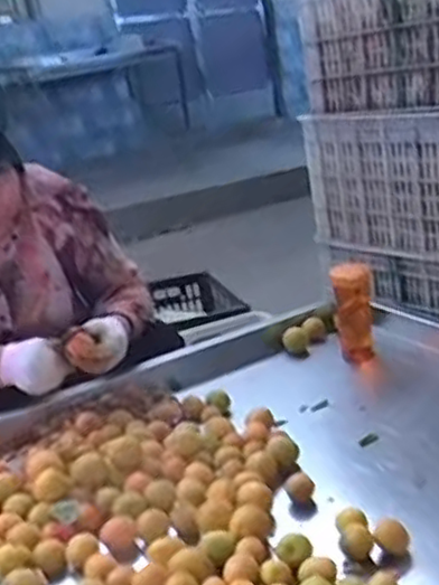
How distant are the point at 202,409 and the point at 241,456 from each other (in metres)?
0.19

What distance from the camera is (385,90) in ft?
4.57

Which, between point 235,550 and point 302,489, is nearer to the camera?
point 235,550

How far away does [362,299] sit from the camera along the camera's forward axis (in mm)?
1293

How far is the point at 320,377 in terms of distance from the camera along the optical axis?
1298mm

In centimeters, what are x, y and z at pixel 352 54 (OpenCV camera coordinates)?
(25.4, -44.8, 143.6)

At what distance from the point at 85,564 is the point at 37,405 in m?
0.46

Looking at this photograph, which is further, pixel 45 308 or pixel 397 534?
pixel 45 308

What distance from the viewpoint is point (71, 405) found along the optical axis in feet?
4.24

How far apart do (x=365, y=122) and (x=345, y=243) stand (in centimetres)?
27.2

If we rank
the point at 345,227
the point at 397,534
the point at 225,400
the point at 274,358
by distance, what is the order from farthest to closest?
the point at 345,227 → the point at 274,358 → the point at 225,400 → the point at 397,534

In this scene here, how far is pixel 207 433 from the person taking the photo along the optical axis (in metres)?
1.09

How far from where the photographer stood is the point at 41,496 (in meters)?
1.00

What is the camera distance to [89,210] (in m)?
1.47

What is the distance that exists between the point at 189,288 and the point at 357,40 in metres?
1.22

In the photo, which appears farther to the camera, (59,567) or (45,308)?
(45,308)

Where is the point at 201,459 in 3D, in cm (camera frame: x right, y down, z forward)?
(-2.6, 24.2, 106.6)

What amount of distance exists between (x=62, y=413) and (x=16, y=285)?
0.29m

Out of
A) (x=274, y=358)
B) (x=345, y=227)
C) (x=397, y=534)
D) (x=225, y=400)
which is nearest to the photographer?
(x=397, y=534)

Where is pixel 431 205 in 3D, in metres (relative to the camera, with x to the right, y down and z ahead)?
(0.399, -0.163, 1.381)

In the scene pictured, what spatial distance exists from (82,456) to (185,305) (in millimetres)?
1459

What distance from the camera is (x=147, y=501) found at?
98.3 cm

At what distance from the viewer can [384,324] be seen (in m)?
1.42
